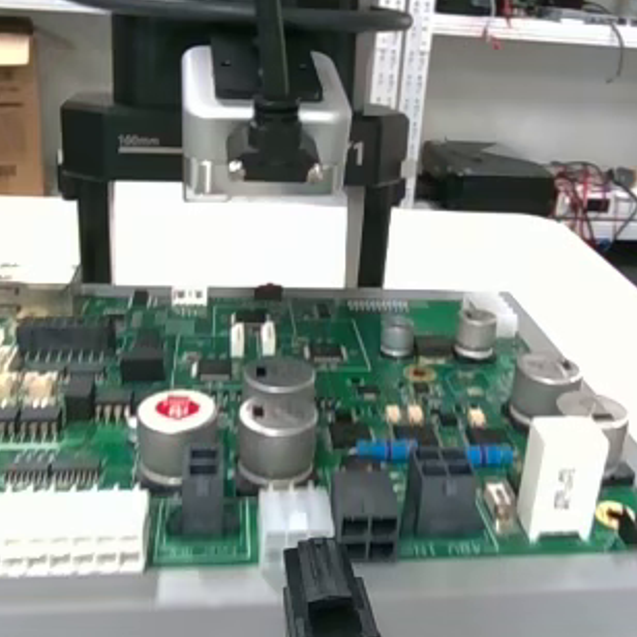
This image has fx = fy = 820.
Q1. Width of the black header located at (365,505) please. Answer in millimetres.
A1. Roughly 13 millimetres.

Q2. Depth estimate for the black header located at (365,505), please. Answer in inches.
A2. Roughly 6.5 inches.

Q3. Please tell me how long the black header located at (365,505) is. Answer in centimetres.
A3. Roughly 2.0 centimetres.

